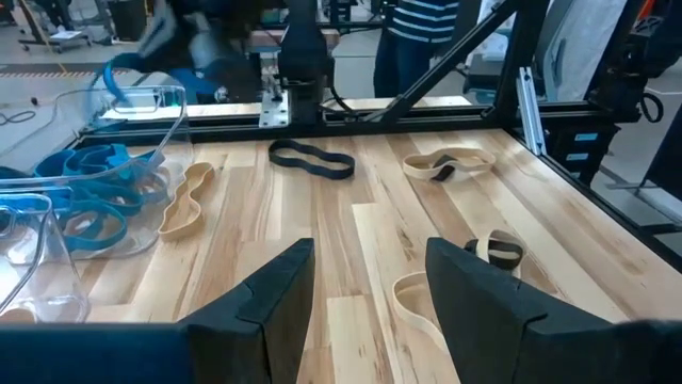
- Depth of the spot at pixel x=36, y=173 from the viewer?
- Roughly 40.5 centimeters
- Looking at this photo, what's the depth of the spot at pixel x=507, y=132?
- Roughly 62.5 centimeters
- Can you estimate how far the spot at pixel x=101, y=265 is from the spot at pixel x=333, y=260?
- Roughly 23.7 centimeters
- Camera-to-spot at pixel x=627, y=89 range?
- Roughly 62.3 centimeters
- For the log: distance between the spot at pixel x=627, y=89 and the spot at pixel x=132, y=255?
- Roughly 82.6 centimeters
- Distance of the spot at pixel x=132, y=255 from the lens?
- Roughly 36.2 centimeters
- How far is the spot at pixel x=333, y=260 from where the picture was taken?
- Roughly 35.8 centimeters
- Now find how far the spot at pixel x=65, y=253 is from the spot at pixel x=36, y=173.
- Roughly 19.3 centimeters
